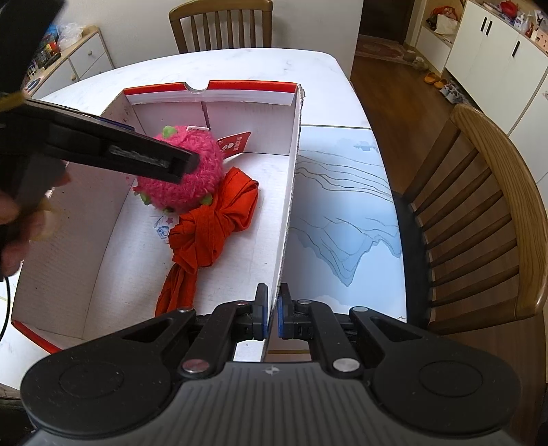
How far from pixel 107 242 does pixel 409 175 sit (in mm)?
1349

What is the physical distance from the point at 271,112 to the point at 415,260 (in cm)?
52.0

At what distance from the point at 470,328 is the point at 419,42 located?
281.4cm

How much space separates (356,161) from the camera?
30.6 cm

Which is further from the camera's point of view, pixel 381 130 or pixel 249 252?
pixel 381 130

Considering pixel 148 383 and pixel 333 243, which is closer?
pixel 148 383

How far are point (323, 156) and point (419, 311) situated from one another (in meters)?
0.463

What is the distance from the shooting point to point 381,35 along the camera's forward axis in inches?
78.71

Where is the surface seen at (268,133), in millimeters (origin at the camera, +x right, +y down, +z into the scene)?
(-6, -107, 272)

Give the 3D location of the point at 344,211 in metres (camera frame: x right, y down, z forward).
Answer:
(0.077, -0.020, 0.273)

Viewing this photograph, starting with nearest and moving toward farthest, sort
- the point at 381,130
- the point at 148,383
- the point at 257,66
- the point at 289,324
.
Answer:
the point at 148,383 < the point at 289,324 < the point at 257,66 < the point at 381,130

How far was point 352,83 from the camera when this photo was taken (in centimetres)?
159.4

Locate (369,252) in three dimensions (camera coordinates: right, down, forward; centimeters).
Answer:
(9.9, 2.3, 25.1)

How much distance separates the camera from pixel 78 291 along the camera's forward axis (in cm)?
19.5

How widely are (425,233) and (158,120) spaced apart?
0.650 meters

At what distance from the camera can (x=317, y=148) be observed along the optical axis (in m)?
0.317

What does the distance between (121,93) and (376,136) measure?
1.401 m

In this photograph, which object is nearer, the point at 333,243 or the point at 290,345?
the point at 290,345

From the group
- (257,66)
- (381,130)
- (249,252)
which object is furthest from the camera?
(381,130)

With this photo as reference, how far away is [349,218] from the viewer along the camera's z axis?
0.883 feet

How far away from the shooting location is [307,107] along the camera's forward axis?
0.356 m

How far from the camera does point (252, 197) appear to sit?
251 mm

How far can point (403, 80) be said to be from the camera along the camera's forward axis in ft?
5.494
